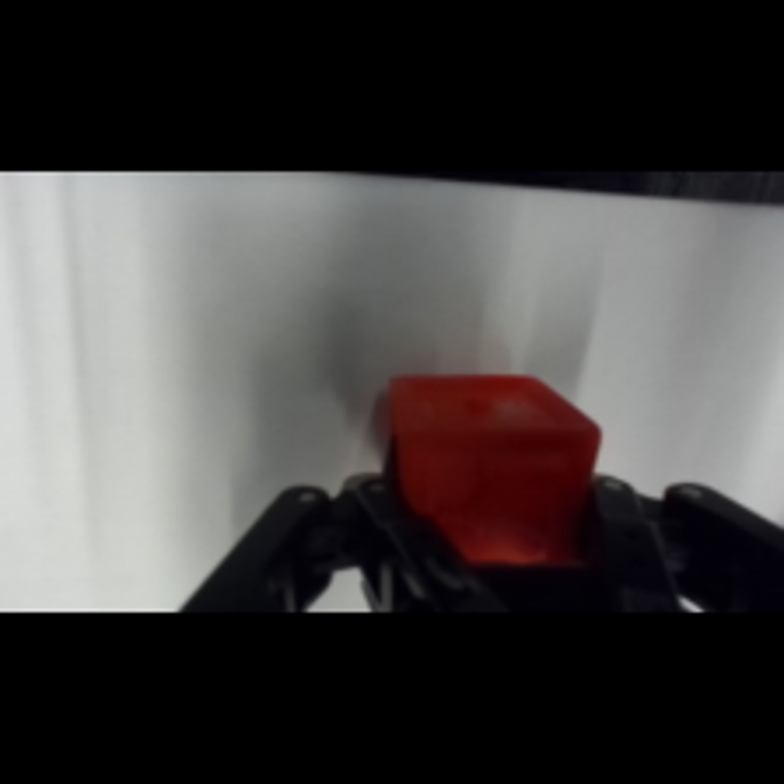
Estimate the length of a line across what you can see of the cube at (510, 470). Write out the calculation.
True span ≈ 5.3 cm
Opposite edges: (397, 470), (593, 470)
Apparent span = 593 - 397 = 196 px
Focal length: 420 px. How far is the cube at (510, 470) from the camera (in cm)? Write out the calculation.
Distance from the camera = focal length · true span / apparent span = 420 · 5.3 / 196 = 11.4 cm
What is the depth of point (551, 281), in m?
0.170
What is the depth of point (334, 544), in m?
0.109
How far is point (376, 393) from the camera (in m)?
0.176
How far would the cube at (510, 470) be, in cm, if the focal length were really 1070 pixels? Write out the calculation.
Distance from the camera = focal length · true span / apparent span = 1070 · 5.3 / 196 = 28.9 cm
